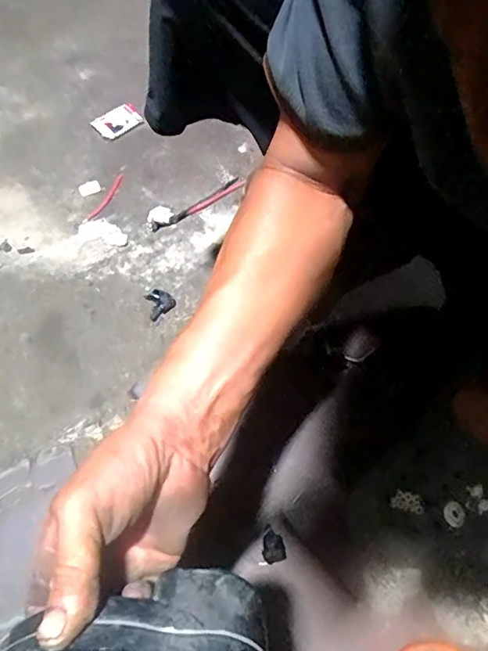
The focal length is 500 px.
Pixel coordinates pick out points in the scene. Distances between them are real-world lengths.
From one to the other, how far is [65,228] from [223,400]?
0.52m

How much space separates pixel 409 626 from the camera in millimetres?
470

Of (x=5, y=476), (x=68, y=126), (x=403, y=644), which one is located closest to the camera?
(x=403, y=644)

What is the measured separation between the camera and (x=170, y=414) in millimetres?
282

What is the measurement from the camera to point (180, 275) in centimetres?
64.9

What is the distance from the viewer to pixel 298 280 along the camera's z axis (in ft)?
1.08

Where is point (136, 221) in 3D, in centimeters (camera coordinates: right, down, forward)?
(-15.7, -15.2, 72.3)

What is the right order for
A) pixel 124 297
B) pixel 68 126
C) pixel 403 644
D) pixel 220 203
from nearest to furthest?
pixel 403 644, pixel 124 297, pixel 220 203, pixel 68 126

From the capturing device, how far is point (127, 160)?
2.554 ft

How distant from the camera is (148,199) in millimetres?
731

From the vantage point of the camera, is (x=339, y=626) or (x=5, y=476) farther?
(x=5, y=476)

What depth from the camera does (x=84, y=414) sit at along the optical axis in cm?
56.0

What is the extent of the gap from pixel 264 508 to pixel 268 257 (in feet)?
0.99

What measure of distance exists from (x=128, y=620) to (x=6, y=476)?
1.123ft

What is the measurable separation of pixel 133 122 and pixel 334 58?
0.62m

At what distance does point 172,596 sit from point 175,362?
0.13 m

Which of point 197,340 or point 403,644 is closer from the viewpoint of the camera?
point 197,340

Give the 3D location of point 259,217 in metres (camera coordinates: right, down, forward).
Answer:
(0.010, -0.072, 0.331)

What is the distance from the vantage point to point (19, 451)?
536 mm

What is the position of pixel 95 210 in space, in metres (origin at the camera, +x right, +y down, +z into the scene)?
(-0.220, -0.169, 0.735)

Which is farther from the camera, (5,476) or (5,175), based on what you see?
(5,175)

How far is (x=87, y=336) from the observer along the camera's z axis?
61.2 cm

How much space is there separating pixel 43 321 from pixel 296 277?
16.28 inches
